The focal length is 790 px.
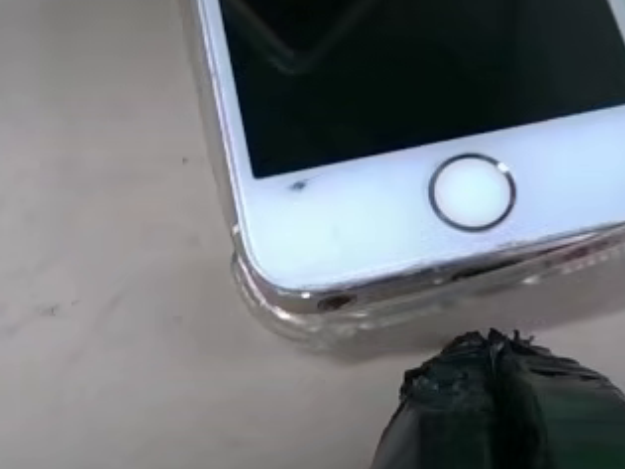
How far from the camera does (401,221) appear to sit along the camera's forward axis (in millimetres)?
99

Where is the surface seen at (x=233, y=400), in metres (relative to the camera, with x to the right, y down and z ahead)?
(-0.010, 0.022, 0.104)

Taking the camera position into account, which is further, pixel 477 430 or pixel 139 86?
pixel 139 86

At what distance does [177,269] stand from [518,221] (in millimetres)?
46

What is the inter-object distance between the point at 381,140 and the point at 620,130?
0.103 ft

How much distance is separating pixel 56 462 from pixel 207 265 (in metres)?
0.032

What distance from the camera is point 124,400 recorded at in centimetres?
10.5

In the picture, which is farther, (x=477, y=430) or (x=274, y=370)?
(x=274, y=370)

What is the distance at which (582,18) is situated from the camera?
0.108m

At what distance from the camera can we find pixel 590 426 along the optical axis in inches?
2.64

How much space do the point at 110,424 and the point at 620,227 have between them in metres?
0.071

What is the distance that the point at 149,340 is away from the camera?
107mm

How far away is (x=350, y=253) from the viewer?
0.320 feet

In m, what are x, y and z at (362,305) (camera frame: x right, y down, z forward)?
(0.006, 0.009, 0.100)

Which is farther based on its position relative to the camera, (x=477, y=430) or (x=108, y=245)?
(x=108, y=245)

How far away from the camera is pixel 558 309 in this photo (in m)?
0.103

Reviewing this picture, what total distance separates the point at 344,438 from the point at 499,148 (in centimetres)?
4.3

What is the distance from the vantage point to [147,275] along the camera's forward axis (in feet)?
0.361

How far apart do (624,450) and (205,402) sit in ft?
0.187

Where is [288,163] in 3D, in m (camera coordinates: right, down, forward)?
(-0.003, -0.009, 0.104)

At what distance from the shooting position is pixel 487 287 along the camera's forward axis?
0.334 ft
